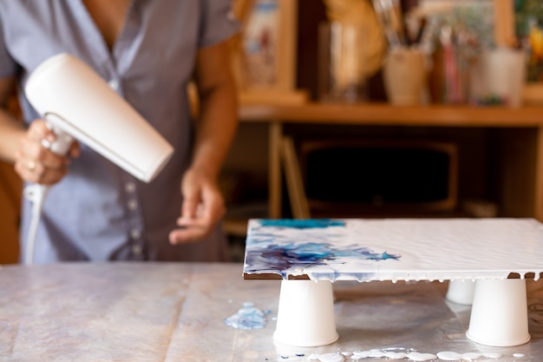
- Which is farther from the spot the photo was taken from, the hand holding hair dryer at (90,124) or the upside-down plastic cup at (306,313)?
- the hand holding hair dryer
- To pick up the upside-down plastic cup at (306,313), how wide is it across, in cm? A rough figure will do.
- 8 cm
